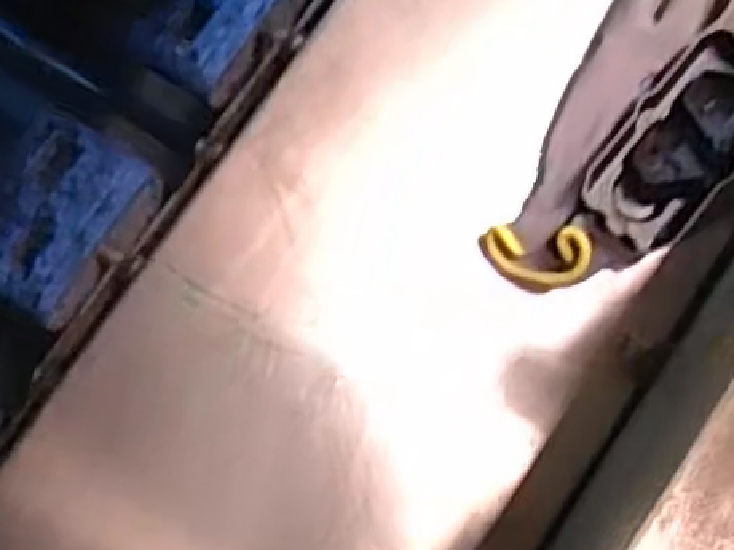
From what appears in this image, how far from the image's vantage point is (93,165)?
58.4 cm

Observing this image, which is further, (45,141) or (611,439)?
(45,141)

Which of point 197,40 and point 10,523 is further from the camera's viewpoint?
point 197,40

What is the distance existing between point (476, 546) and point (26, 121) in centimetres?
30.9

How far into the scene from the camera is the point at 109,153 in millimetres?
586

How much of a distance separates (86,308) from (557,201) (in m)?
0.237

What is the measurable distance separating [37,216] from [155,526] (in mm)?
169

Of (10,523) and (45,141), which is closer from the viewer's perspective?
(10,523)

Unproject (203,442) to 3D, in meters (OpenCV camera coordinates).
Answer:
(-0.075, 0.078, 0.529)

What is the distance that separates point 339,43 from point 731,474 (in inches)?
11.72

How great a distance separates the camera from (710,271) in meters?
0.536

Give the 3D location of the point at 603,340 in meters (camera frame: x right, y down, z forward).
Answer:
(0.114, 0.031, 0.533)

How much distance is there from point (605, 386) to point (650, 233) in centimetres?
7.6

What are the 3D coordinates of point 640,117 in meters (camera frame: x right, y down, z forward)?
(0.131, -0.075, 0.533)

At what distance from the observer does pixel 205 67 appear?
23.26 inches

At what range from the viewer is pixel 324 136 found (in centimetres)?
55.7

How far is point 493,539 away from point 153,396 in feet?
0.564

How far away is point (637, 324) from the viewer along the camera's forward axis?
0.529 metres

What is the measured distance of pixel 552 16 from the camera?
0.575m

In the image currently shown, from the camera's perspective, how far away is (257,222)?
0.549 meters

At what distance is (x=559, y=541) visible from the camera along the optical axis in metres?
0.525
